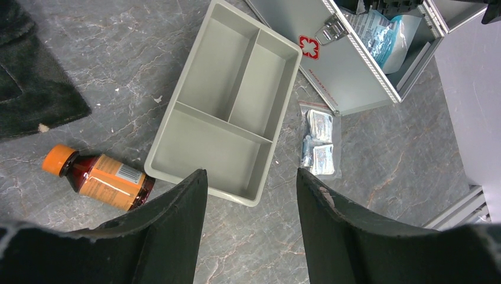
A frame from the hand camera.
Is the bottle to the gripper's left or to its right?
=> left
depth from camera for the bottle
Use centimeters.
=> 24.6
